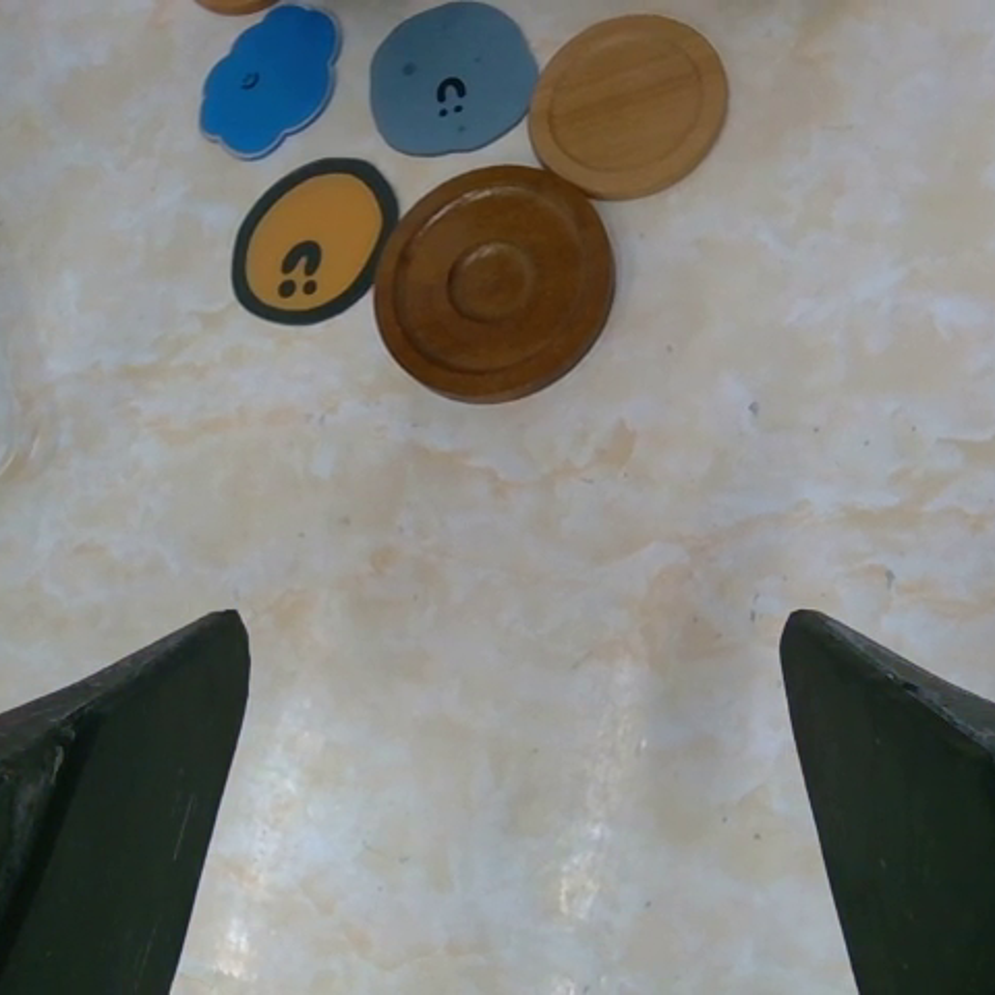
> Scanning this image left to right, as in English, would you reach the bright blue scalloped coaster @ (270, 81) after or before the centre?
Before
> If we cropped this photo down to only its right half, would the part of the bright blue scalloped coaster @ (270, 81) still be in it?
No
